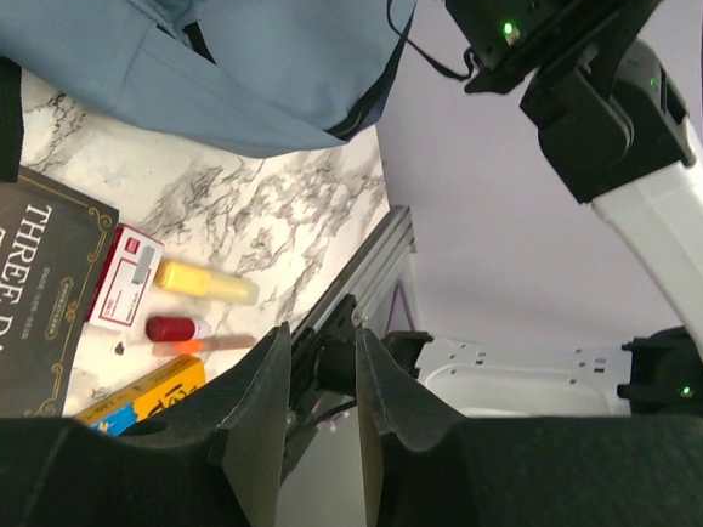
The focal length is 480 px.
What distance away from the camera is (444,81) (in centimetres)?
62.4

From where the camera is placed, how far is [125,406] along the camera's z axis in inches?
12.79

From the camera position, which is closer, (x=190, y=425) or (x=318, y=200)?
(x=190, y=425)

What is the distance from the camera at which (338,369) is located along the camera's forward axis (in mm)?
551

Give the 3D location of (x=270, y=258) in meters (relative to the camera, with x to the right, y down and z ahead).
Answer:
(-0.083, -0.005, 0.485)

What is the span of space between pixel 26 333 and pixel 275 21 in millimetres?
275

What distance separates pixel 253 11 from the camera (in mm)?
348

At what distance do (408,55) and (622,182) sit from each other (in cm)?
42.8

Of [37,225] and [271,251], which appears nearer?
[37,225]

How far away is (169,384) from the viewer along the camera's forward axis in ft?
1.175

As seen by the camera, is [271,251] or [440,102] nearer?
[271,251]

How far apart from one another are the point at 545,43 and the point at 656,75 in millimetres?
63

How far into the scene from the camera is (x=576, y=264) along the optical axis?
0.697 m

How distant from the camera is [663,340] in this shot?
0.386 m

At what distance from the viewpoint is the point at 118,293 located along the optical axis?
1.043ft

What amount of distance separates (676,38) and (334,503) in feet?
2.318

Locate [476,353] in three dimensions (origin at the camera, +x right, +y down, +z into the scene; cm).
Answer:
(12.4, 9.0, 47.2)

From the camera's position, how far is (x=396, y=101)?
2.192ft

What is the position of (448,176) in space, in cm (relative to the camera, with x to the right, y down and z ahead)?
(14.3, -12.7, 70.6)

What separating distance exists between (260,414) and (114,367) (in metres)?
0.293

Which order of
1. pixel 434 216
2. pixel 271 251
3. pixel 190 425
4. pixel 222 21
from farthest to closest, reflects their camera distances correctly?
pixel 434 216
pixel 271 251
pixel 222 21
pixel 190 425

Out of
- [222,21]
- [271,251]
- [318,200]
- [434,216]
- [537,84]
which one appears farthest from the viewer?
[434,216]

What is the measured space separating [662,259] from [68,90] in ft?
1.169
